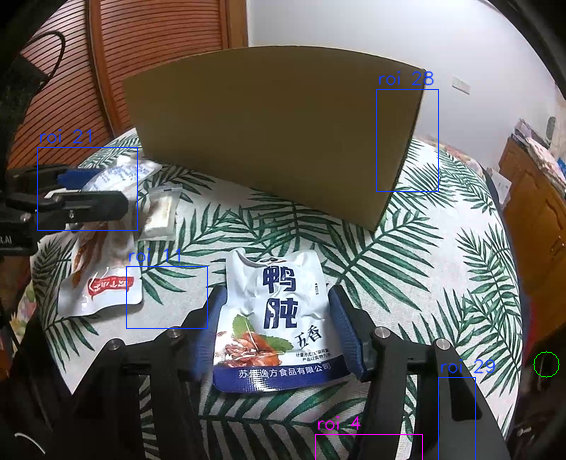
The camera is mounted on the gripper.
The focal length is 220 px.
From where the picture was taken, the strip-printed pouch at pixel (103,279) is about 117 millimetres away.
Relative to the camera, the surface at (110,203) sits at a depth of 103 millimetres.
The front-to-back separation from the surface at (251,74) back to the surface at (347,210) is 47 millimetres.
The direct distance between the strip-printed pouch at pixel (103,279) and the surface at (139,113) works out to 200 millimetres.
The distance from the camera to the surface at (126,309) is 117 millimetres.
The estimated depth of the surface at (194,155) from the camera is 205 millimetres.
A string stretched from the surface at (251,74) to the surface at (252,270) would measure 124 millimetres.
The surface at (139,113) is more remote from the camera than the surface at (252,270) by 73 millimetres.
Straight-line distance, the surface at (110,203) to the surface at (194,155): 121 millimetres.
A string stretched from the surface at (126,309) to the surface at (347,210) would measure 178 millimetres.
